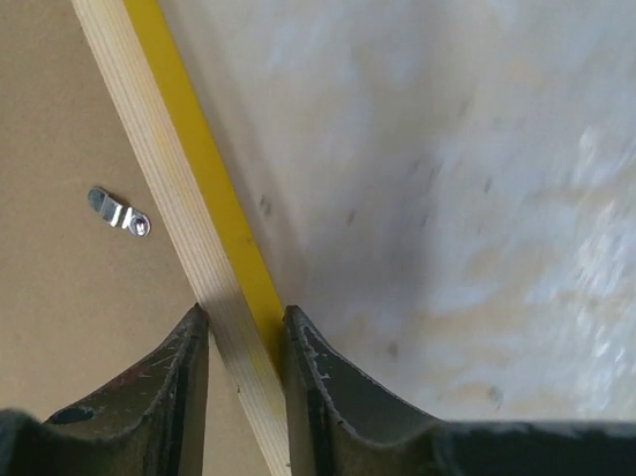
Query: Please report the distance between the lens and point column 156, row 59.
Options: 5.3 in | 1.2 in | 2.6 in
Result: 5.3 in
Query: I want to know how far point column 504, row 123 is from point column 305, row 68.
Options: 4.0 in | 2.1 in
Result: 2.1 in
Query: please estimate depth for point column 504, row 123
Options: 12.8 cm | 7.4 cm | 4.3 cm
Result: 12.8 cm
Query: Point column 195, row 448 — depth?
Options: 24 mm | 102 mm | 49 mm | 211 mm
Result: 102 mm
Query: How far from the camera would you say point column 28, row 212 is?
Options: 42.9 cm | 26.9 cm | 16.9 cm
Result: 16.9 cm
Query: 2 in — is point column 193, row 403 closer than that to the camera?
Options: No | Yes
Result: No
